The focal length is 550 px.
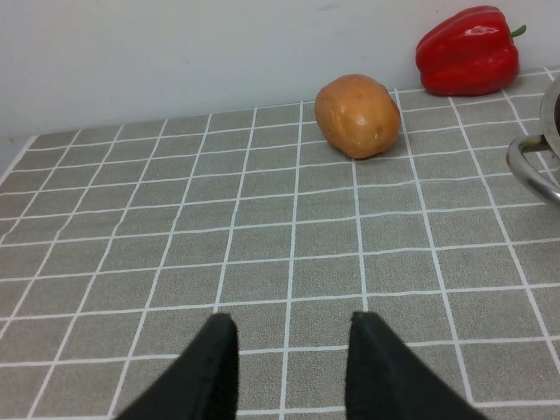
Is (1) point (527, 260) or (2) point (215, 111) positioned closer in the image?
(1) point (527, 260)

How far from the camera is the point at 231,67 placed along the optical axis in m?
0.569

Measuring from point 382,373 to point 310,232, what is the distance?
31.1cm

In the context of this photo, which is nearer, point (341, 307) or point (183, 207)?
point (341, 307)

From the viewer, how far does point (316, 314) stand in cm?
33.2

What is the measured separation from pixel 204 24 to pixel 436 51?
0.222m

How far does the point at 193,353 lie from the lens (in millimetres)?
95

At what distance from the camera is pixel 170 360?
1.057 ft

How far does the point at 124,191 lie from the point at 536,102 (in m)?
0.374

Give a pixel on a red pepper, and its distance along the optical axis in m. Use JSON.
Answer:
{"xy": [468, 50], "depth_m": 0.501}

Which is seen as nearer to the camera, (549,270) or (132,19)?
(549,270)

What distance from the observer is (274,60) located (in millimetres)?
563

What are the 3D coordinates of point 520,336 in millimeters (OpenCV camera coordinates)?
(128, 67, 295)

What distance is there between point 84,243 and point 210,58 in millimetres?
237

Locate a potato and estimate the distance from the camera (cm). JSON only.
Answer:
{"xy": [357, 115], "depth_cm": 43.8}

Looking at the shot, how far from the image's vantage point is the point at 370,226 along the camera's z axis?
39.3cm

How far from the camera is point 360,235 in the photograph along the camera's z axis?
1.267 feet

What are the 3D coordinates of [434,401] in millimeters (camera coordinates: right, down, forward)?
(22, 28, 81)

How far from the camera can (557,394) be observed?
265mm
